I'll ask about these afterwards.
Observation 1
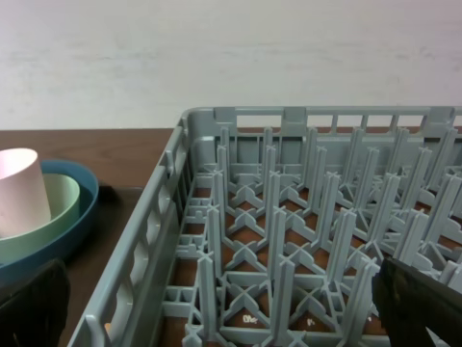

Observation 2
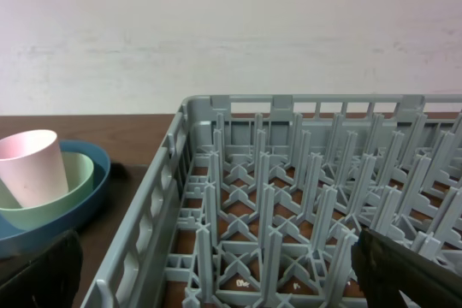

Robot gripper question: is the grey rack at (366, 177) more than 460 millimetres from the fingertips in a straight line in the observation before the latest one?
No.
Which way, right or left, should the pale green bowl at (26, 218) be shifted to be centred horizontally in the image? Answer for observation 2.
Right.
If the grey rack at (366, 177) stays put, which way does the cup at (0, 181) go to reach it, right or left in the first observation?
Right.
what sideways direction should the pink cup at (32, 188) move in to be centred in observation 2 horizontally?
Right.
